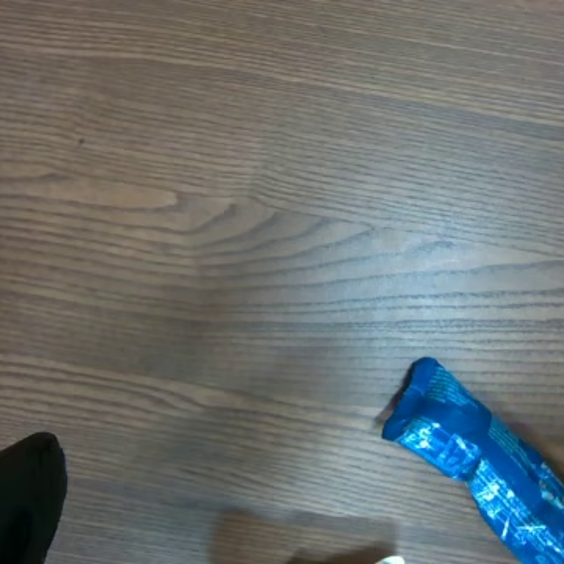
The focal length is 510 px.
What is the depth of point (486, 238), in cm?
34.7
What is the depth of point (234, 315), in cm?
33.7
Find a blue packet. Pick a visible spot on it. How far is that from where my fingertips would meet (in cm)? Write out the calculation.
Where the fingertips would meet: at (320, 464), depth ~ 9.5 cm
Blue packet: at (441, 423), depth ~ 30.7 cm
Forward = object depth - fingertip depth = 30.7 - 9.5 = 21.2 cm
Right of the fingertips ~ 7.1 cm
Down from the fingertips ~ 5.1 cm
Total distance = sqrt(forward**2 + right**2 + down**2) = sqrt(21.2**2 + 7.1**2 + 5.1**2) = 22.9 cm
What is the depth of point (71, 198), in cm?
33.7
